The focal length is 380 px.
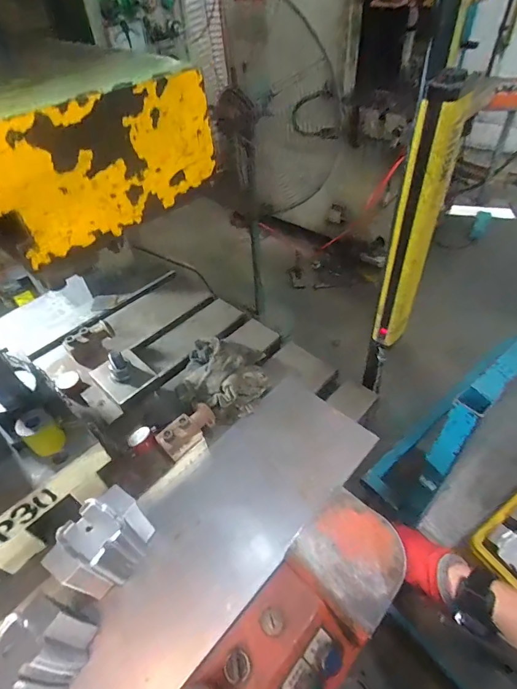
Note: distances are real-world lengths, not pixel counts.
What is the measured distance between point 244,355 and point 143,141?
53.9 cm

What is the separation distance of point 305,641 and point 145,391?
1.438 ft

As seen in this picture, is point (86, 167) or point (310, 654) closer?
point (86, 167)

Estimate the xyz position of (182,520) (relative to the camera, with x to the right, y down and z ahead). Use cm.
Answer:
(-11.0, 25.6, 55.6)

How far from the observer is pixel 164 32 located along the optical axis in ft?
2.432

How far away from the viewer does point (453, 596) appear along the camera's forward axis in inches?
16.79

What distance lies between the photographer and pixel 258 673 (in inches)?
17.28

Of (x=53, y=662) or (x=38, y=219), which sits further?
(x=53, y=662)

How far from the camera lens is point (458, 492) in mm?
784

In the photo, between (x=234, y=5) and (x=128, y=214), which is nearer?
(x=128, y=214)

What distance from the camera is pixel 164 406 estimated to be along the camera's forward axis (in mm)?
665

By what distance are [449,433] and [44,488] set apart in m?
0.548

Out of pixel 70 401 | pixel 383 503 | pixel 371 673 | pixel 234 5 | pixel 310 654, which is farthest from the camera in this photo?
pixel 234 5

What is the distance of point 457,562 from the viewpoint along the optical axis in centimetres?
43.9

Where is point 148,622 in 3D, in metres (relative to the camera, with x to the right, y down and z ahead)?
(-0.142, 0.359, 0.494)

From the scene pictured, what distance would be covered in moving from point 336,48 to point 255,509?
1.946 metres

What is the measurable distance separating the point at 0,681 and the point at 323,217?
7.979 ft

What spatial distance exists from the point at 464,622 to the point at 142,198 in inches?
21.01

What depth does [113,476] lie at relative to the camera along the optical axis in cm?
58.8

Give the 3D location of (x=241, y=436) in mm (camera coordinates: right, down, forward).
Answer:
(-29, 152, 634)

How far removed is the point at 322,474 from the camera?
0.556 m

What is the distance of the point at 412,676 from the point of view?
1.088 meters

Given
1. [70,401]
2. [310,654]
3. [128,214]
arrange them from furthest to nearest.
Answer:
[70,401], [310,654], [128,214]
